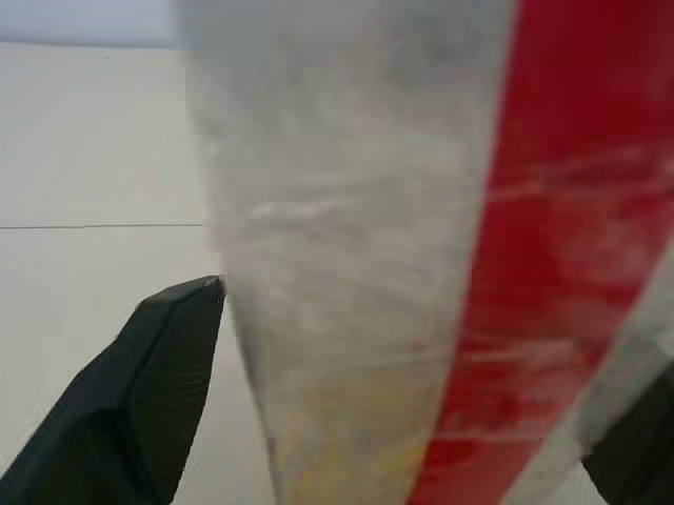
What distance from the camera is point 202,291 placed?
7.9 centimetres

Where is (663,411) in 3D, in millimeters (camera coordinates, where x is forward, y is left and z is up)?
(64, -51, -25)

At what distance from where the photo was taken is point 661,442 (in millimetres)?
64

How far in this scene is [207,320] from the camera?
86 mm

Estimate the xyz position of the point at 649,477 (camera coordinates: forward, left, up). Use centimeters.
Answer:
(6.5, -4.9, -3.5)

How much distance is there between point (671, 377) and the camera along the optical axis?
0.064m

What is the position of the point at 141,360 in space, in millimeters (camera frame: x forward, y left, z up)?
(63, 30, -16)

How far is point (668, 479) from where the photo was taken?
7.0 centimetres

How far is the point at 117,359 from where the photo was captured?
61 mm

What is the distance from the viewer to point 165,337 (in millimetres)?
68

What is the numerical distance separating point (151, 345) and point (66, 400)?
1.3 centimetres

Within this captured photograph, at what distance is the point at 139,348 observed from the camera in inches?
2.54

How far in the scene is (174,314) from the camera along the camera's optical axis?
0.070 metres
